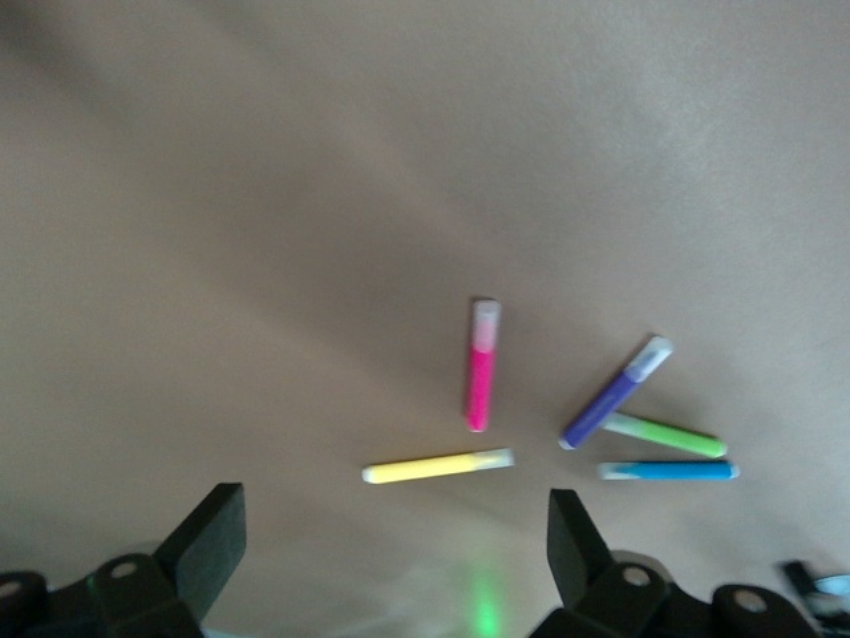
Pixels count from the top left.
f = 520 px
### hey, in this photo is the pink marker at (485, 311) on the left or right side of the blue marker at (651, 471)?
left

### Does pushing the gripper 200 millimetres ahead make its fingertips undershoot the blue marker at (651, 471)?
Yes.

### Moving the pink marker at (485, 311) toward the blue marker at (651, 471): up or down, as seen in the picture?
down

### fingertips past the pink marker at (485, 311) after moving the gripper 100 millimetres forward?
No.

